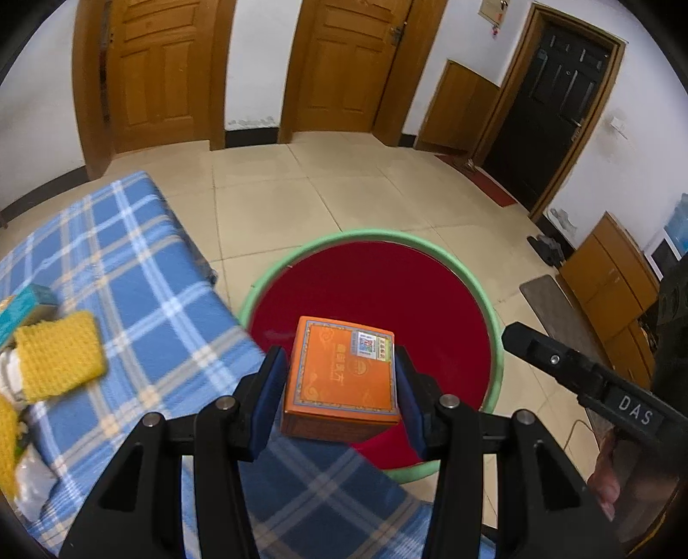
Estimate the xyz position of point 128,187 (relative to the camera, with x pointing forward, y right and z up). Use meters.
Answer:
(0.230, -0.262, 0.119)

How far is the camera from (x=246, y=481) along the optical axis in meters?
0.106

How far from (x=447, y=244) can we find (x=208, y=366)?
1.269 meters

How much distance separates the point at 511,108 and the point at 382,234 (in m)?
2.692

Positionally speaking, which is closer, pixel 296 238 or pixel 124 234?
pixel 124 234

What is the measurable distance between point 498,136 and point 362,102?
1.401 m

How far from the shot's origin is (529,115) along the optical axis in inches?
62.23

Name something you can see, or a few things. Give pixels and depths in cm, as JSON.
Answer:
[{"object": "green-rimmed bin", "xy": [495, 327], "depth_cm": 22.5}, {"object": "blue checked tablecloth", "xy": [129, 266], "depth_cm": 16.9}, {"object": "small box", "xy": [342, 379], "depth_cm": 9.5}]

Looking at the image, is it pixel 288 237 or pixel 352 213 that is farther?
pixel 352 213

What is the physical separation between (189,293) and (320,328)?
4.66 inches

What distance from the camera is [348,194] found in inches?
51.64

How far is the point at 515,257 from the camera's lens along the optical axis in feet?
4.399

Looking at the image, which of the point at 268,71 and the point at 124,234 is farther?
the point at 268,71

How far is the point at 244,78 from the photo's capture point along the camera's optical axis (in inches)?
43.01

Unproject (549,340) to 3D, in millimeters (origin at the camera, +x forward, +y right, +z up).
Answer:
(112, 117, -31)

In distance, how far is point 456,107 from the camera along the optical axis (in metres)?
1.740

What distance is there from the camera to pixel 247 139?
1.435 m

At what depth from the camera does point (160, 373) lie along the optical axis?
0.427 ft
